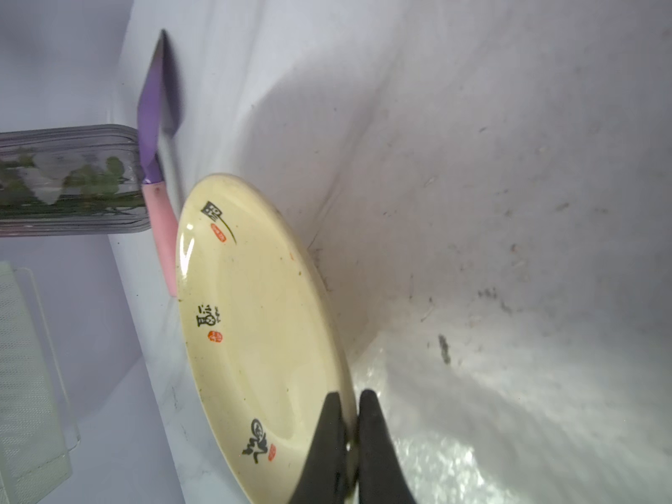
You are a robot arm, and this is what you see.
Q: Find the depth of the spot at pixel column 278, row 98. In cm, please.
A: Its depth is about 15.4 cm.
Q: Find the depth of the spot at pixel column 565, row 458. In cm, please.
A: Its depth is about 9.3 cm.
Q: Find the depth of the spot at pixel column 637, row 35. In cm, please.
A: Its depth is about 6.3 cm.
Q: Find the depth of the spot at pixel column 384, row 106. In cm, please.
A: Its depth is about 11.1 cm.
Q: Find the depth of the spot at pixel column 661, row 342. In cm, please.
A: Its depth is about 7.0 cm.
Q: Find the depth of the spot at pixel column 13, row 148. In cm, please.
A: Its depth is about 24.0 cm.
